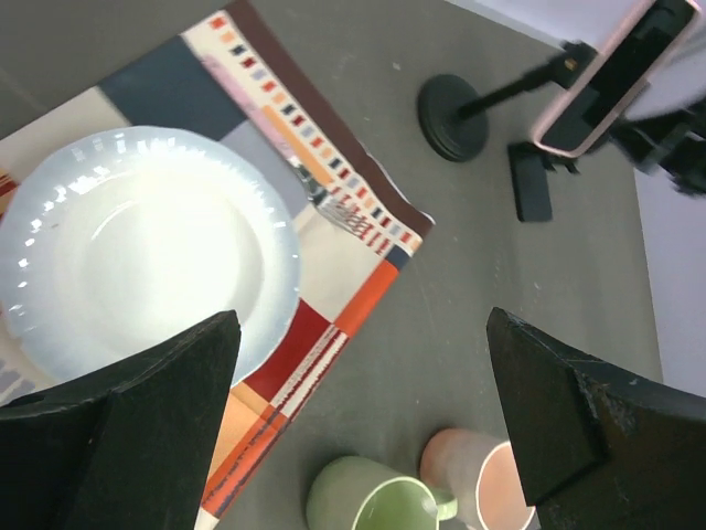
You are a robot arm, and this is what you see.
The fork seen at (325,203) lies at roughly 43.8 cm from the camera.
Between the phone seen at (612,72) and point (592,404), the one that comes first in depth is point (592,404).
From the viewpoint of this photo, point (349,146) is 46.3 cm away.
Point (535,209) has a depth from the camera of 61.4 cm.
